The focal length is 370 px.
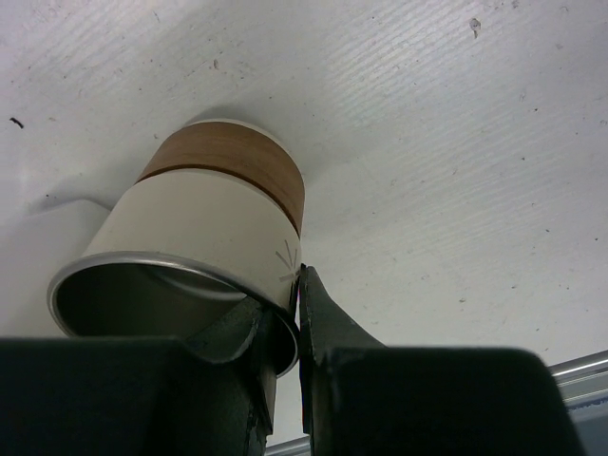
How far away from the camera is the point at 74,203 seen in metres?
0.18

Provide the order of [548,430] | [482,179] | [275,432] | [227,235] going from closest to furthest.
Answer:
1. [548,430]
2. [227,235]
3. [482,179]
4. [275,432]

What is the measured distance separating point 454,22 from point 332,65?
4.8 centimetres

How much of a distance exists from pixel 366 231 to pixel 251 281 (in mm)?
109

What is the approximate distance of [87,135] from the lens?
0.16 meters

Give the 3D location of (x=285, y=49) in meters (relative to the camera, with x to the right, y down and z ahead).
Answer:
(-0.010, -0.071, 0.144)

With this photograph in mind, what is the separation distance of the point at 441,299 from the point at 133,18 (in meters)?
0.22

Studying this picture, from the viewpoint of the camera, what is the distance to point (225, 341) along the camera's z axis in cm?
7.8

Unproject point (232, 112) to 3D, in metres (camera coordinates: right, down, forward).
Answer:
(-0.033, -0.051, 0.159)

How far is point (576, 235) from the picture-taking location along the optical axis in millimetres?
206

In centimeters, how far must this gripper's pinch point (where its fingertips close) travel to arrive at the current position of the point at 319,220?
5.8

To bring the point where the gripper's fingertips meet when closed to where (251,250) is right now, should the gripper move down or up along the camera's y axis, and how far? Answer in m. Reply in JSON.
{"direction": "up", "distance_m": 0.019}

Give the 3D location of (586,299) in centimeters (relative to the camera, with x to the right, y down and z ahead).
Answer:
(18.2, 4.5, 24.1)

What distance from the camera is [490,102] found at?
0.16 metres

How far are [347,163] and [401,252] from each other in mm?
66

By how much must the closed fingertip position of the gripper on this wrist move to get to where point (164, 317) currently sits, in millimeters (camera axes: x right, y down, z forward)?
(-52, 12, 5)

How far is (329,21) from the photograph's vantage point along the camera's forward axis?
0.14m

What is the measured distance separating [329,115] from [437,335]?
179mm

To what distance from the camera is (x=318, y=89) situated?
0.504ft

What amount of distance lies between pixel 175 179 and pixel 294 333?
63mm

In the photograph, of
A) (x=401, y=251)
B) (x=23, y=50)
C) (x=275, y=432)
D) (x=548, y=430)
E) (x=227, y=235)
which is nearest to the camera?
(x=548, y=430)

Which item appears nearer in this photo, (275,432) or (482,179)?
(482,179)

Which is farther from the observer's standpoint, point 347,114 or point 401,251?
point 401,251

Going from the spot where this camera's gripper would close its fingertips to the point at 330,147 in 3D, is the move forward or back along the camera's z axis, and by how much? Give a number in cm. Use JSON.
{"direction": "forward", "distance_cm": 2.2}

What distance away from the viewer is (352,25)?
0.14 meters

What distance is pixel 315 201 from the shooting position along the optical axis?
0.19m

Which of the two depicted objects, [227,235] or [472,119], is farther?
[472,119]
